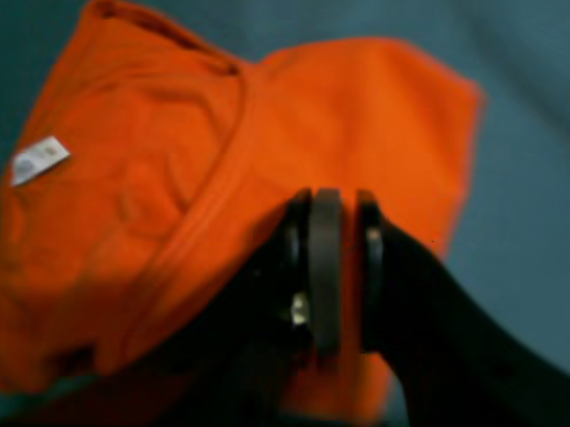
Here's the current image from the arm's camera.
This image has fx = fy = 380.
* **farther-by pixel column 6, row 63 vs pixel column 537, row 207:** 0.167m
